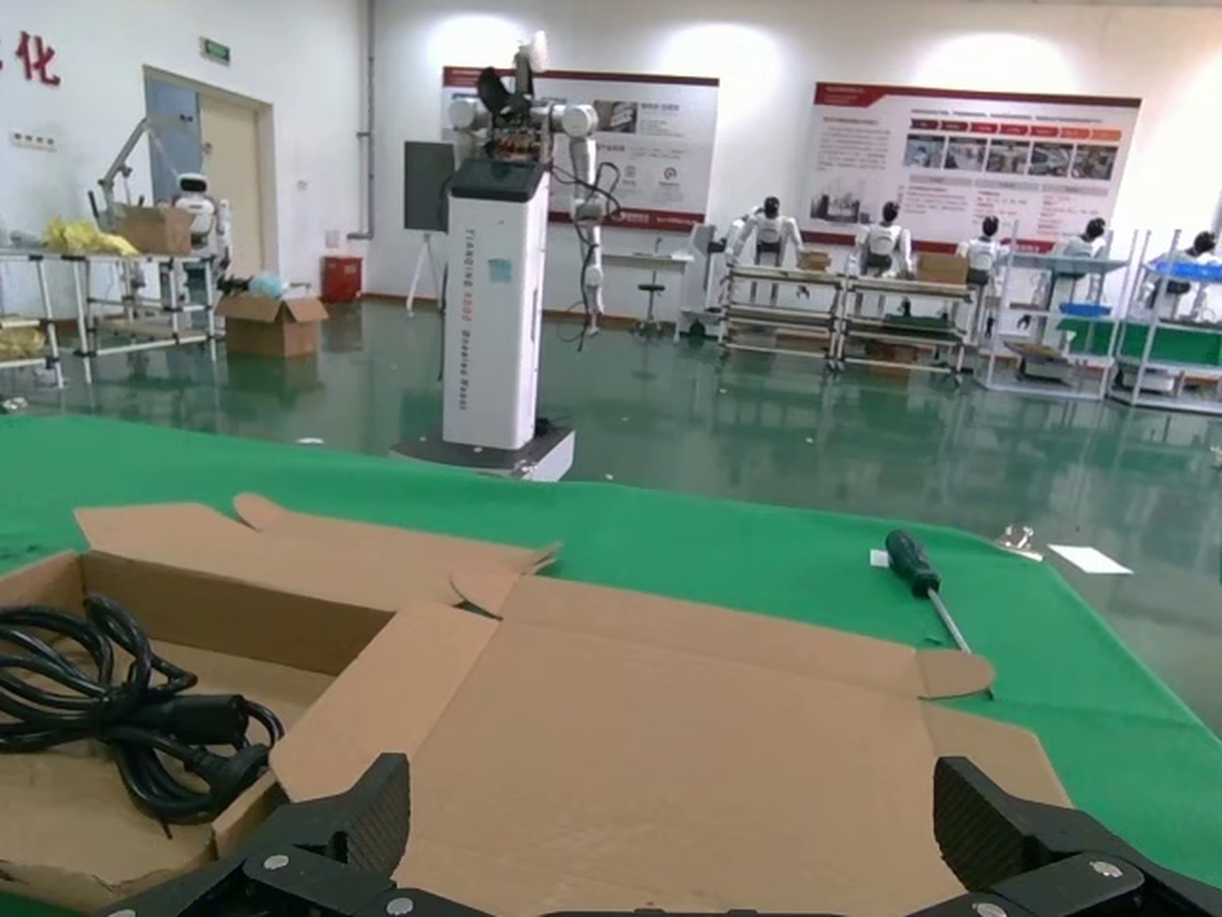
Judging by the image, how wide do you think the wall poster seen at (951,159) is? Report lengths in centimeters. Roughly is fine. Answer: 117 centimeters
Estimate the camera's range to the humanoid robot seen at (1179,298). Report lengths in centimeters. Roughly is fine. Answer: 529 centimeters
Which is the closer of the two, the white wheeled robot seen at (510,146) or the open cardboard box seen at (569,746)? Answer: The open cardboard box
